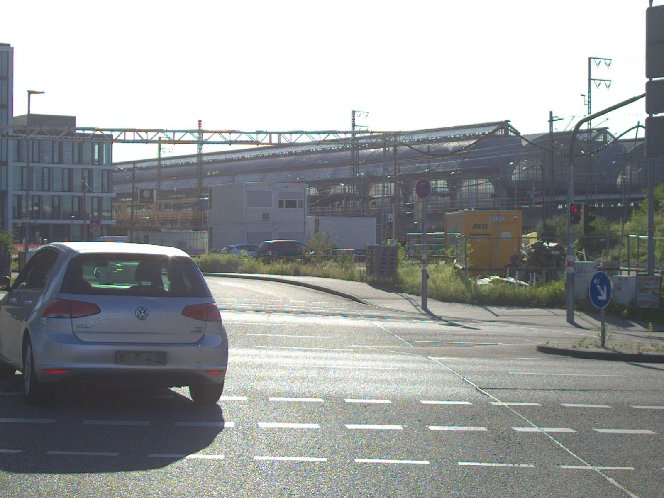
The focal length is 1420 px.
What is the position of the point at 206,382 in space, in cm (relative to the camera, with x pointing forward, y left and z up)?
(1204, 106, -113)

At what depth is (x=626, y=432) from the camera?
11879mm

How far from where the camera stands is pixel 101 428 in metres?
11.2

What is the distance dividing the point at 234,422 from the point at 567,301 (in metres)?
31.2

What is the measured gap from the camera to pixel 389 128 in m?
51.9

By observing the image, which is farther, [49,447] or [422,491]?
[49,447]

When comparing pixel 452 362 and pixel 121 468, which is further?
pixel 452 362

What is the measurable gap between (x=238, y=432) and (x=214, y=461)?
1.50 meters

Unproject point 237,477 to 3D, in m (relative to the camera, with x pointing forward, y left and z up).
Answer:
(8.99, 0.60, -1.43)

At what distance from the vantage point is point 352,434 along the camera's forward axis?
36.5 ft

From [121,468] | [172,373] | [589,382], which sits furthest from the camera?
[589,382]

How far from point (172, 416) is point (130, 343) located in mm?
797

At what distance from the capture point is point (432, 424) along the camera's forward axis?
1201 cm

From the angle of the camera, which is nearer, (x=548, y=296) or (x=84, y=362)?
(x=84, y=362)

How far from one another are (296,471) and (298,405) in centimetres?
382

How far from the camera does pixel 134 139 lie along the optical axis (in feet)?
166

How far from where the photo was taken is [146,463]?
9.51 meters

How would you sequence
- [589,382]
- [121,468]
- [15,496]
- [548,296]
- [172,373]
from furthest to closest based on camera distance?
[548,296] → [589,382] → [172,373] → [121,468] → [15,496]

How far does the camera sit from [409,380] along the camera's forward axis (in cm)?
1592

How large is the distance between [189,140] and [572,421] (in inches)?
1546

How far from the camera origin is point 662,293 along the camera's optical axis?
38168 mm

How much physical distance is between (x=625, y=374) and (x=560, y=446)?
25.4 ft

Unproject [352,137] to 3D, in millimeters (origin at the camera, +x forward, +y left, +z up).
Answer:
(51996, -739, 4040)
